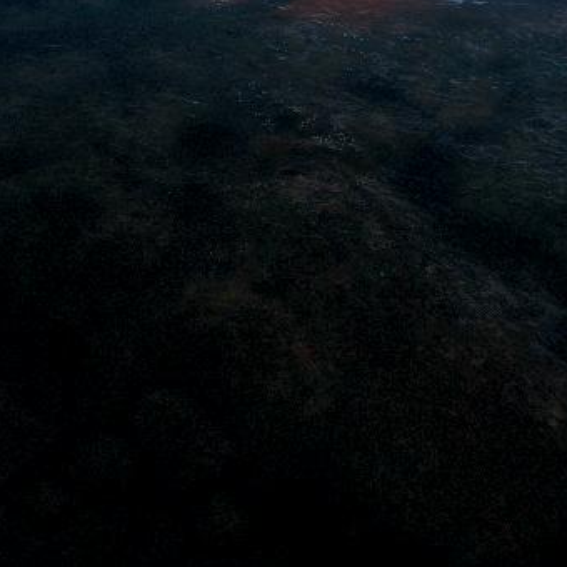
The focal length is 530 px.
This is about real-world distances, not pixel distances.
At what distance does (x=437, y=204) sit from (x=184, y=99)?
2.59 m

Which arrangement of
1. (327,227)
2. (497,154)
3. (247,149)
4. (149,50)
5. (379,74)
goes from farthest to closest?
(379,74) > (149,50) > (497,154) > (247,149) > (327,227)

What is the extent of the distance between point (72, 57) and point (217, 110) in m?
2.27

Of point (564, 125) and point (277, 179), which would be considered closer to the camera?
point (277, 179)

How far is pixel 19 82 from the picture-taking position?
16.7ft

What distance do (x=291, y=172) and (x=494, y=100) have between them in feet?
10.9

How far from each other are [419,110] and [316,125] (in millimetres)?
1386

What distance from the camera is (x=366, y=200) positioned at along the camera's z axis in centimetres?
380

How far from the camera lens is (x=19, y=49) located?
19.1 ft

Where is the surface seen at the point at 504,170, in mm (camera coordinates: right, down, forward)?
(1823, -986, 4663)

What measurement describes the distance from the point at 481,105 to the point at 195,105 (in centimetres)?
314

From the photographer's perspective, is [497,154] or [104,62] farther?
[104,62]

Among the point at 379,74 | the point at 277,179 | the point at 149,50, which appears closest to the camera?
the point at 277,179

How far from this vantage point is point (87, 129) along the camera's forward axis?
13.7ft

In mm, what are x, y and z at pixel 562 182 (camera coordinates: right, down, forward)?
(2216, -862, 4567)

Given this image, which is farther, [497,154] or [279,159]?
[497,154]

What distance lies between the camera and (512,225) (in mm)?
4000

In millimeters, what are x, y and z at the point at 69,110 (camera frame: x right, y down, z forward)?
(-2062, -1664, 4721)

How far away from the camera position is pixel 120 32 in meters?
6.60

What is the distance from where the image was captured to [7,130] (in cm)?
427

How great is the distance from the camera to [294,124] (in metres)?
4.90

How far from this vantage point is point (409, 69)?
659 cm

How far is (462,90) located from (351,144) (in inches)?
91.2
